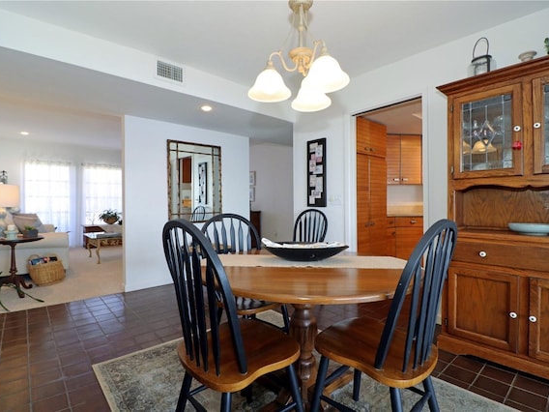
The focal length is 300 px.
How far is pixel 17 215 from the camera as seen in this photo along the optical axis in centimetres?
519

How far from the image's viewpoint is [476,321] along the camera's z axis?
6.52ft

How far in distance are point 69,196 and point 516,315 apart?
27.2 feet

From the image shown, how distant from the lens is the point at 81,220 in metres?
7.22

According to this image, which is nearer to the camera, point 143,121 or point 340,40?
point 340,40

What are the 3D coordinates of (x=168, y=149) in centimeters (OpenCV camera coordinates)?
(-143, -77, 401)

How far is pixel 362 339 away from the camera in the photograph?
4.20ft

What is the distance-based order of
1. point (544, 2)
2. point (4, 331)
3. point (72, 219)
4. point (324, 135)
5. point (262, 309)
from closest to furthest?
point (262, 309)
point (544, 2)
point (4, 331)
point (324, 135)
point (72, 219)

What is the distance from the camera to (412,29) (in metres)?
2.38

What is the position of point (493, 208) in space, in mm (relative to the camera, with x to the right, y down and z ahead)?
(1668, 18, 2285)

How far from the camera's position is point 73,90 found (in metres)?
2.83

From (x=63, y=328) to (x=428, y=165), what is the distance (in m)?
3.48

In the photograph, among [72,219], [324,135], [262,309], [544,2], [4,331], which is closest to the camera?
[262,309]

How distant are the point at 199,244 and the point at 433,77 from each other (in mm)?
2693

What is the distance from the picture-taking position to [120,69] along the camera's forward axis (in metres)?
2.55

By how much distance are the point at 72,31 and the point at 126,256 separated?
240cm

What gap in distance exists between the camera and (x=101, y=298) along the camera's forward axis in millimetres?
3316

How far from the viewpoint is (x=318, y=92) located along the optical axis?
1.85 m

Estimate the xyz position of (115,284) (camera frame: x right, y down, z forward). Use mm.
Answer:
(-2075, 1027, 3856)

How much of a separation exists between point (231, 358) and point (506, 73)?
2.33 meters

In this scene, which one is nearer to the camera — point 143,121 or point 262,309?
point 262,309

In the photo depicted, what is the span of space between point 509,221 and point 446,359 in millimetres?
1095

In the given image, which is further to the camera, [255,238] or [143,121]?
[143,121]
